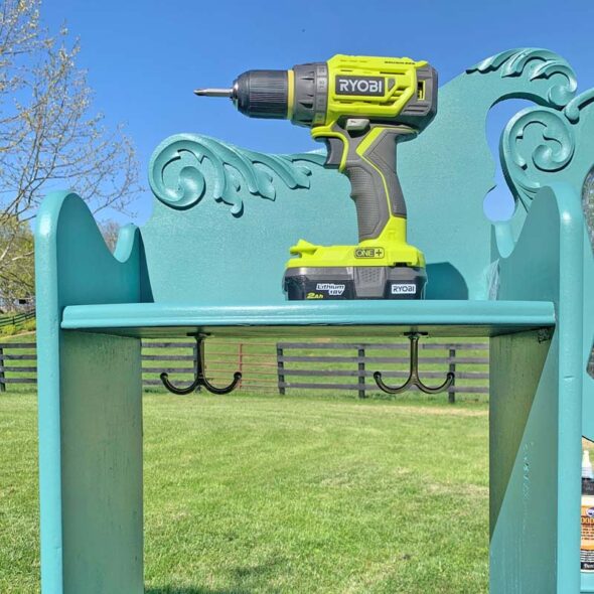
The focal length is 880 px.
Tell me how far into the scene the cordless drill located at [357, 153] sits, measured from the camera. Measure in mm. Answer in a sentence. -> Its depth is about 751 millimetres.
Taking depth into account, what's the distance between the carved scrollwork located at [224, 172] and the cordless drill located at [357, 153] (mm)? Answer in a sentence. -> It's about 159 millimetres.
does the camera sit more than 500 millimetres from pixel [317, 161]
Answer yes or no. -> yes
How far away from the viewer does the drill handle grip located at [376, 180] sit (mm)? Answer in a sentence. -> Its depth is about 755 millimetres.
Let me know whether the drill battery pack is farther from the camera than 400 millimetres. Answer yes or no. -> yes
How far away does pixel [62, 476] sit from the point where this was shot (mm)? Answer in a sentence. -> It's about 633 millimetres away.
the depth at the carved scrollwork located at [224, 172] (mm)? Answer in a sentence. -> The carved scrollwork located at [224, 172] sits about 851 millimetres away.
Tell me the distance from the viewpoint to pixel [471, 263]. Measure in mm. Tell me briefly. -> 836 millimetres, roughly.
